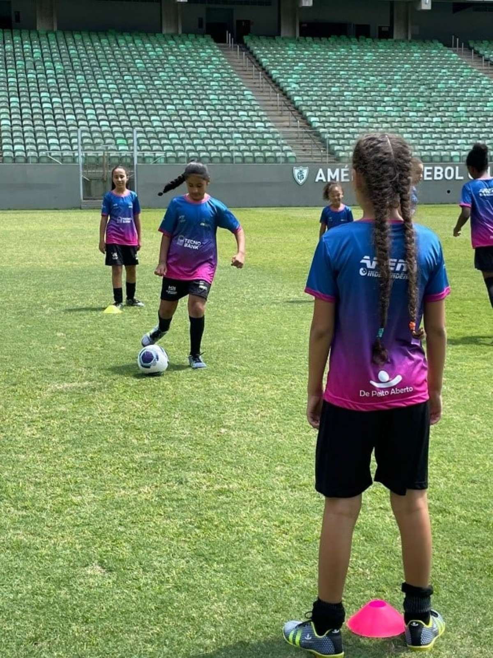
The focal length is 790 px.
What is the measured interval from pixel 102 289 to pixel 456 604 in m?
9.51

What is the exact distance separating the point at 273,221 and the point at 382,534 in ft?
66.5

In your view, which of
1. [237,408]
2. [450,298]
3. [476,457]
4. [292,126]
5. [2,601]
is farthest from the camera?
[292,126]

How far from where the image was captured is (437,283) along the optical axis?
2.91m

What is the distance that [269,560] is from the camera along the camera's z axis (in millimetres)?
3646

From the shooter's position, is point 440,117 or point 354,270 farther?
point 440,117

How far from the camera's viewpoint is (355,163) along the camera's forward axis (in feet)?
9.29

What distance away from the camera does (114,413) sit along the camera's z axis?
19.3 ft

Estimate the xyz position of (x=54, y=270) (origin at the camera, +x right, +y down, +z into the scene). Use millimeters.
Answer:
(-3430, -1036, 14148)

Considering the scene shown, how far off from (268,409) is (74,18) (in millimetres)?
37730

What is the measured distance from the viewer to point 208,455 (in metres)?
4.98

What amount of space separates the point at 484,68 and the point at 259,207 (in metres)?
17.8

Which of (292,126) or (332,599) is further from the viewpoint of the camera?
(292,126)

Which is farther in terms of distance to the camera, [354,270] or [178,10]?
[178,10]

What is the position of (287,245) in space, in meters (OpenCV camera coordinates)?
(0.93, -1.88, 17.81)

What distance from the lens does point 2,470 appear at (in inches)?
187

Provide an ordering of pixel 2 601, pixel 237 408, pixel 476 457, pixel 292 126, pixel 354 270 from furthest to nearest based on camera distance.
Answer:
pixel 292 126, pixel 237 408, pixel 476 457, pixel 2 601, pixel 354 270

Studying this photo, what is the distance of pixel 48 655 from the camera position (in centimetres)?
292

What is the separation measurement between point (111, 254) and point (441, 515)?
23.6 feet

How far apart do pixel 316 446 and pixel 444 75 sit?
38.6 m

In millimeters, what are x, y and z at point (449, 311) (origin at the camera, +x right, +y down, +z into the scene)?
(2588, -223, 10133)

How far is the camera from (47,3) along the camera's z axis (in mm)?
37562

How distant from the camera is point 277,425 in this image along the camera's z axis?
560cm
